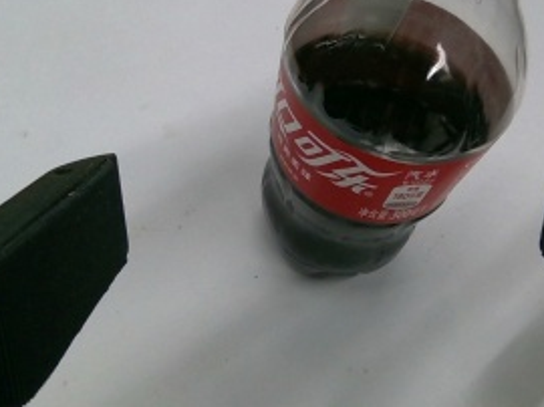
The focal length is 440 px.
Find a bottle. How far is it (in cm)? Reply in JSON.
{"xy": [399, 79], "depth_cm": 10.9}
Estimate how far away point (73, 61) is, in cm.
21.5
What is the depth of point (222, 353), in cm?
15.8
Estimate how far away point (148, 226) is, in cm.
17.8
